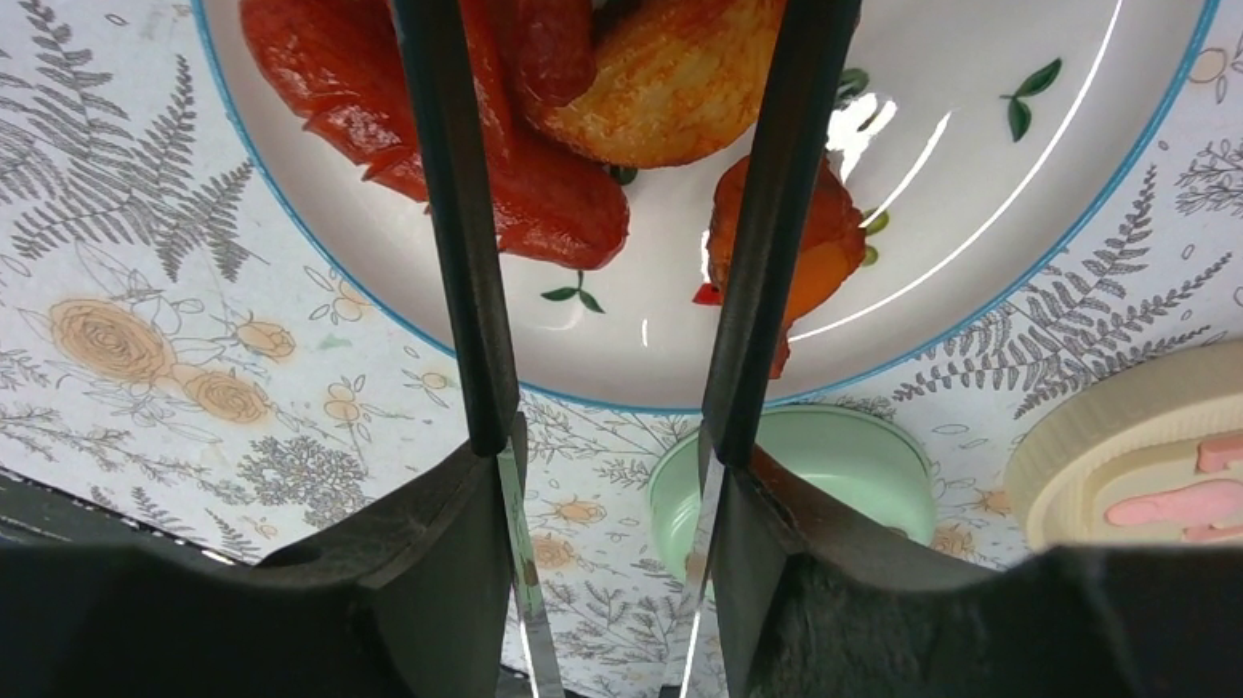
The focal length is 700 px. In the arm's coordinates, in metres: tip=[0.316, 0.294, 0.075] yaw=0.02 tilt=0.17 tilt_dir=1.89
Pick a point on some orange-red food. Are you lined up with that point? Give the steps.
Orange-red food: at (322, 56)
Where the gripper would land: (623, 258)
Offset right in the picture ≈ -0.058 m
Offset up in the picture ≈ 0.065 m
Picture right, in the arm's axes = (cos(yaw), sin(yaw)) = (cos(0.02), sin(0.02)) = (1.000, 0.020)
Picture up, in the arm's axes = (-sin(yaw), cos(yaw)) = (-0.020, 1.000)
Move = offset right × picture right + offset up × picture up = -0.058 × (1.000, 0.020) + 0.065 × (-0.020, 1.000) = (-0.059, 0.064) m
Target = tip + move = (0.316, 0.294) + (-0.059, 0.064) = (0.257, 0.358) m
Distance to move = √((-0.059)² + 0.064²) = 0.087 m
Lined up (within 0.02 m)? 0.087 ≥ 0.02, so no
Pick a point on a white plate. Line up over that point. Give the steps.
White plate: at (984, 8)
Where the gripper would land: (623, 258)
Offset right in the picture ≈ 0.077 m
Offset up in the picture ≈ 0.067 m
Picture right, in the arm's axes = (cos(yaw), sin(yaw)) = (cos(0.02), sin(0.02)) = (1.000, 0.020)
Picture up, in the arm's axes = (-sin(yaw), cos(yaw)) = (-0.020, 1.000)
Move = offset right × picture right + offset up × picture up = 0.077 × (1.000, 0.020) + 0.067 × (-0.020, 1.000) = (0.076, 0.069) m
Target = tip + move = (0.316, 0.294) + (0.076, 0.069) = (0.392, 0.363) m
Distance to move = √(0.076² + 0.069²) = 0.103 m
Lined up already (within 0.02 m)? 0.103 ≥ 0.02, so no
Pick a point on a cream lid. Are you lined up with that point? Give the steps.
Cream lid: at (1149, 465)
Where the gripper would land: (623, 258)
Offset right in the picture ≈ 0.176 m
Offset up in the picture ≈ -0.073 m
Picture right, in the arm's axes = (cos(yaw), sin(yaw)) = (cos(0.02), sin(0.02)) = (1.000, 0.020)
Picture up, in the arm's axes = (-sin(yaw), cos(yaw)) = (-0.020, 1.000)
Move = offset right × picture right + offset up × picture up = 0.176 × (1.000, 0.020) + (-0.073) × (-0.020, 1.000) = (0.177, -0.069) m
Target = tip + move = (0.316, 0.294) + (0.177, -0.069) = (0.493, 0.225) m
Distance to move = √(0.177² + (-0.069)²) = 0.190 m
Lined up (within 0.02 m)? 0.190 ≥ 0.02, so no
